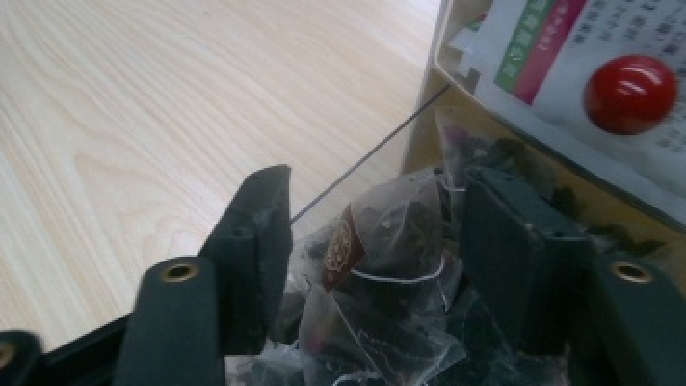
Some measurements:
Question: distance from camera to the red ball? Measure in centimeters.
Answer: 8.8

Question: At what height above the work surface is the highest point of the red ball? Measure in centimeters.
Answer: 14.5

